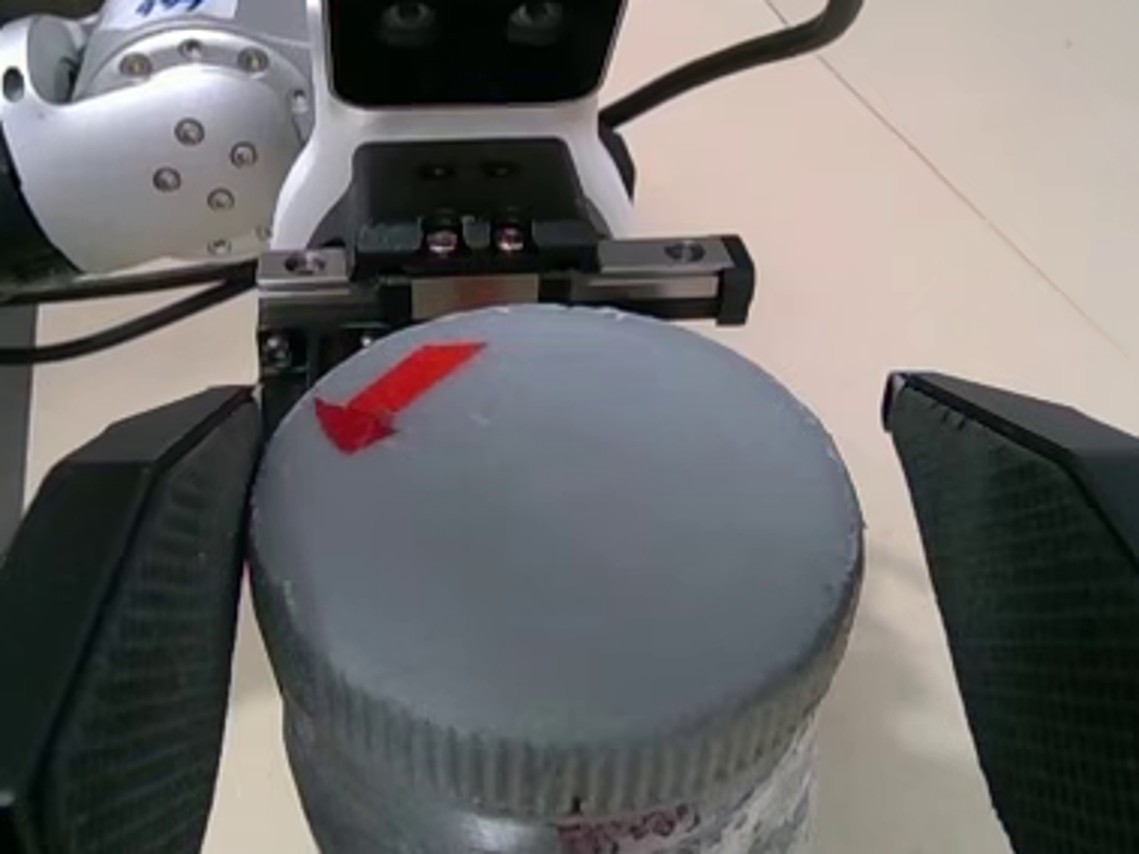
The lid at (x=557, y=542) is approximately 0.045 meters in width.
